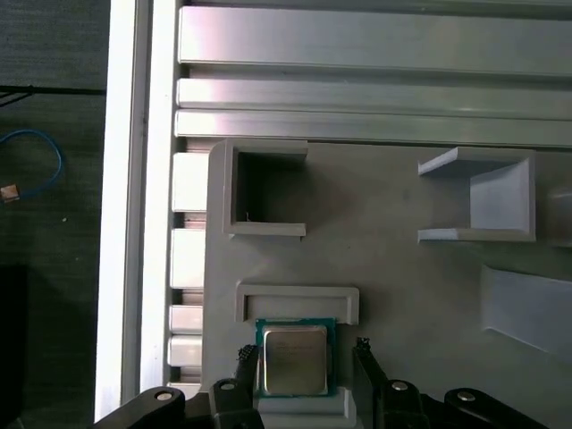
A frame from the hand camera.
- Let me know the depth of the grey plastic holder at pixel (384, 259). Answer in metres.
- 0.180 m.
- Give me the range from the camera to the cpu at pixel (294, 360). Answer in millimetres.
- 163 mm.
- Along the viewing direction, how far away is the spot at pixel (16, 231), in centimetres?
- 103.1 cm.
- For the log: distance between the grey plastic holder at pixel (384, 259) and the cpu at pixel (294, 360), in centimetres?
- 6.7 cm.
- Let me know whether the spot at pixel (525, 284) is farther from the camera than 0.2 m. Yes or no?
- No.
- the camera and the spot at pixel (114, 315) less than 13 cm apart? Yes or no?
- No.
